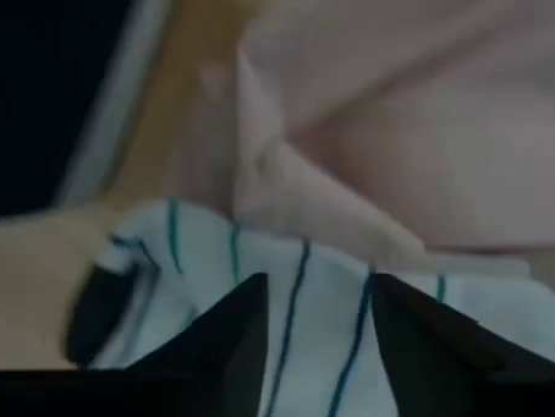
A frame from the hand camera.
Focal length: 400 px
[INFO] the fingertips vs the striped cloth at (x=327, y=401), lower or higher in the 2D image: Higher
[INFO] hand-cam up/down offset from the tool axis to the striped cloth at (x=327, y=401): Down: 49 mm
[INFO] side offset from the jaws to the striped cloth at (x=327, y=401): Right: 4 mm
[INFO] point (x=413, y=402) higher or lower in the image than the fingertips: Lower
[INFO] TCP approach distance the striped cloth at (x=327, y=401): 9 mm
